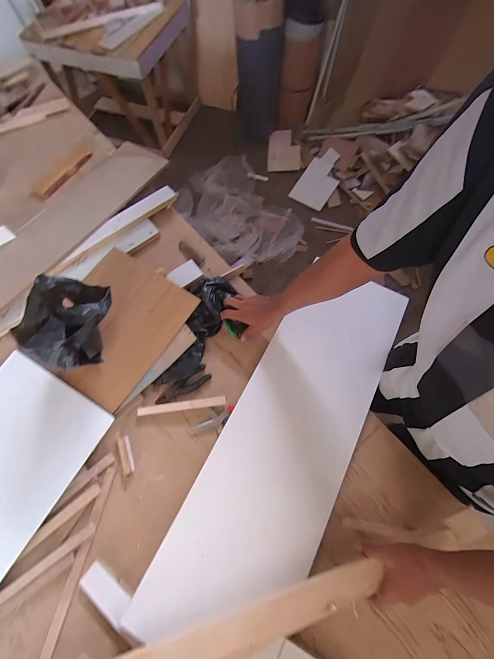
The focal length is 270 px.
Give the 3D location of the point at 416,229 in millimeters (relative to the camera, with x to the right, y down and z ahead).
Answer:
(205, -121, 326)

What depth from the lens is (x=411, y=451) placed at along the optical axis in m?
0.608

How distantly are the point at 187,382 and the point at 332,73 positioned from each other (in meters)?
2.134

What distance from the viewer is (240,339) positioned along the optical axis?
0.723m

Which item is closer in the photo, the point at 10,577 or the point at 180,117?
the point at 10,577

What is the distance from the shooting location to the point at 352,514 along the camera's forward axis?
1.922 ft

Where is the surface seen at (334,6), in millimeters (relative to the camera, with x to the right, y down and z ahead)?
(455, -1676, 1400)

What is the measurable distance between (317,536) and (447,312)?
49.4 centimetres

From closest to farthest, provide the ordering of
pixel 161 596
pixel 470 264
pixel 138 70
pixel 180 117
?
1. pixel 470 264
2. pixel 161 596
3. pixel 138 70
4. pixel 180 117

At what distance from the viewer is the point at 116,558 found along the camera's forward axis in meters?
0.557

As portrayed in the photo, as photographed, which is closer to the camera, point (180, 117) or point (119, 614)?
point (119, 614)

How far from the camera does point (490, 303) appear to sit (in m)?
0.266

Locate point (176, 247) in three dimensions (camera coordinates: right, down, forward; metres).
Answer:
(-0.217, -0.251, 0.827)

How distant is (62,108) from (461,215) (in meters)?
1.296

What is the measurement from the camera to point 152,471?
0.620 metres

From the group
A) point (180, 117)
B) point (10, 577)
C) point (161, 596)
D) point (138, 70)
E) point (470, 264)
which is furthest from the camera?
point (180, 117)

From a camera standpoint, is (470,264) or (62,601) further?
(62,601)

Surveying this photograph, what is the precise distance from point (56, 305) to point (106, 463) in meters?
0.372

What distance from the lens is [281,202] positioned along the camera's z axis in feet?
5.869

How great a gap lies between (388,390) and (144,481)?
1.982 feet

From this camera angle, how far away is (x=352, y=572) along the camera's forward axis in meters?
0.503

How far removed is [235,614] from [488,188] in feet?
2.325

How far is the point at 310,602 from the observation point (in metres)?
0.488
